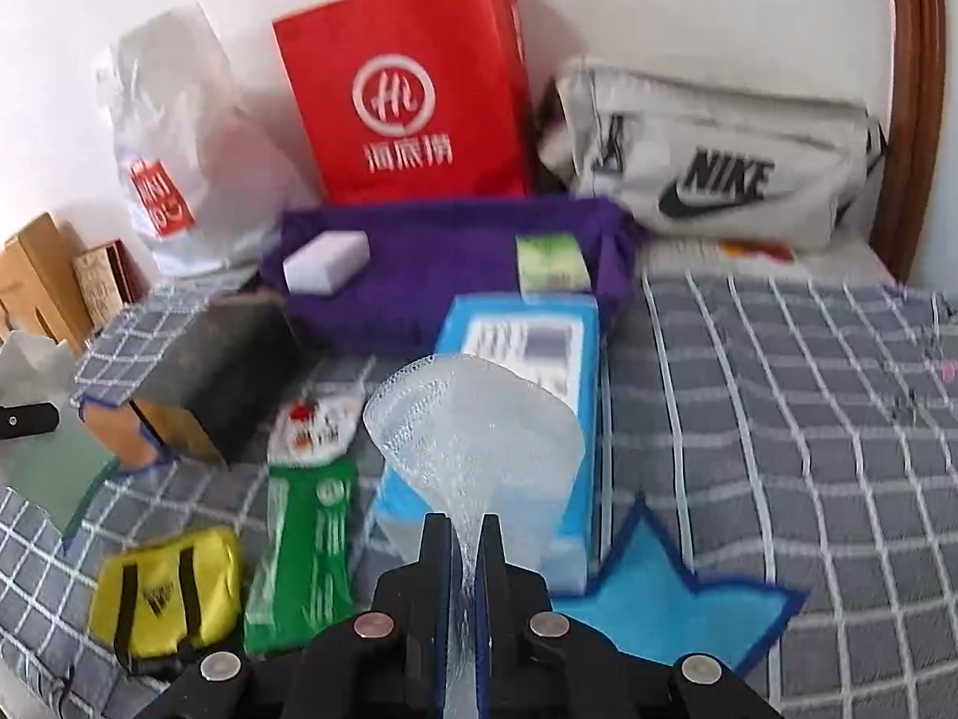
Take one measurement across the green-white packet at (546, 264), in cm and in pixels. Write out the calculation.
Actual size ~ 5.2 cm
Opposite edges: (518, 265), (585, 263)
Size in the image = sqrt((585 - 518)**2 + (265 - 263)**2) = 67 px
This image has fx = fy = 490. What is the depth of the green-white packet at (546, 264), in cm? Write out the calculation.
Depth = focal length * actual size / size in the image = 490 * 5.2 / 67 = 38.0 cm
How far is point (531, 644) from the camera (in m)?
0.070
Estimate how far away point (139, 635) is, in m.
0.200
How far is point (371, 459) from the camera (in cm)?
29.6
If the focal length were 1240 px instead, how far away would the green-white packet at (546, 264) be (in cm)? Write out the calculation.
Depth = focal length * actual size / size in the image = 1240 * 5.2 / 67 = 96.2 cm
